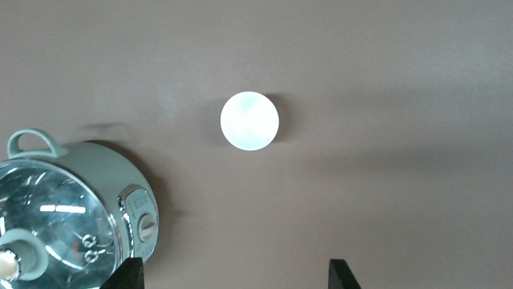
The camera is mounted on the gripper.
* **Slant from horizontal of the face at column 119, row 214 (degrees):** 73 degrees
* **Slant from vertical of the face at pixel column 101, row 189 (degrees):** 8 degrees
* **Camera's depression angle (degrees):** 79 degrees
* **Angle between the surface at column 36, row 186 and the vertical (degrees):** 64 degrees
